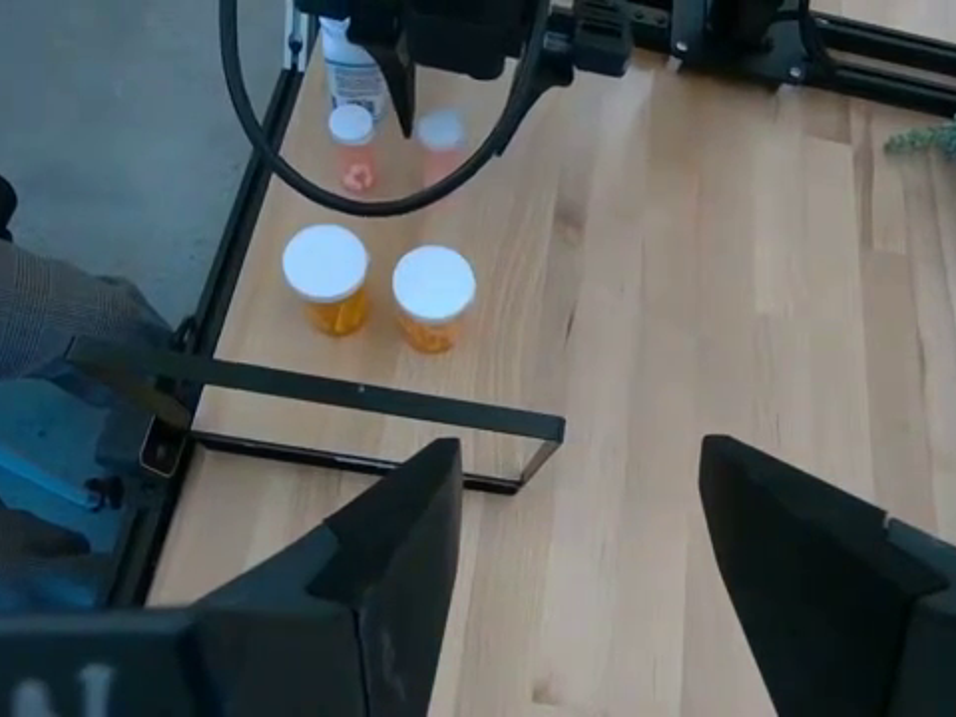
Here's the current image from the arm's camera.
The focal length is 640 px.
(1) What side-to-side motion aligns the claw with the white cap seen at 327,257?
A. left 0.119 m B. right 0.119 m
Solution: A
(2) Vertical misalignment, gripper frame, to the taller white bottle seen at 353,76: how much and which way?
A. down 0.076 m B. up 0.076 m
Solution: B
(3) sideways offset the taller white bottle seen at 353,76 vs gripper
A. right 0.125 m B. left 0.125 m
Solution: B
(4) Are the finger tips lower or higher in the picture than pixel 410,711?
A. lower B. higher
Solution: B
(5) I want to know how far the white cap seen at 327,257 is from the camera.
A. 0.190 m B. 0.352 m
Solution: B
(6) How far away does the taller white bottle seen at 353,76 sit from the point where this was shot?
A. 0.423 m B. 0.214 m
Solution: A
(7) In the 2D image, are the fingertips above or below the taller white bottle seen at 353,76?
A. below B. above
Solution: A
